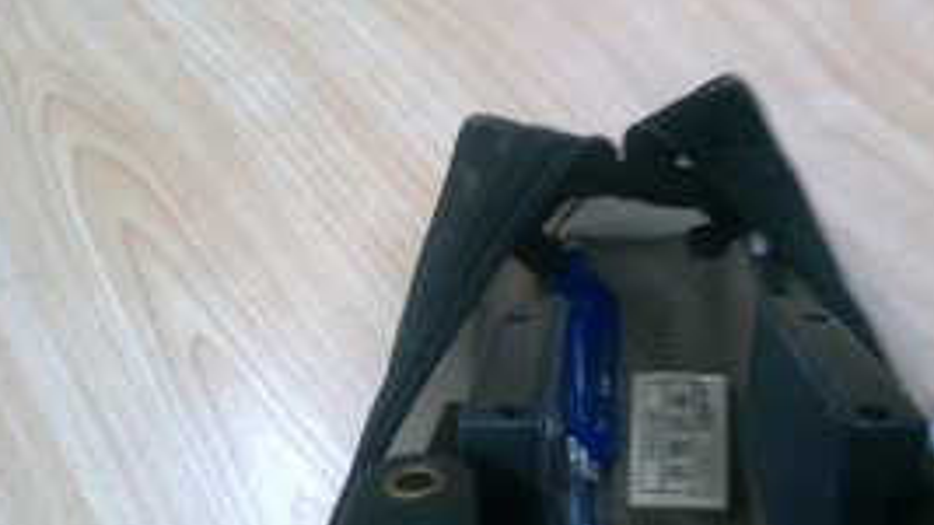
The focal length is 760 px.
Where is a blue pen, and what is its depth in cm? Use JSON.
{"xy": [592, 365], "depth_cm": 19.7}
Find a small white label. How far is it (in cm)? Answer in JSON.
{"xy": [680, 442], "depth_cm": 18.5}
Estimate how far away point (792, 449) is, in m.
0.086
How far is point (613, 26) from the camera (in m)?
0.242
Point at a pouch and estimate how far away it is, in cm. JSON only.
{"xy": [456, 239], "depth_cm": 14.1}
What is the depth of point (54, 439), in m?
0.212
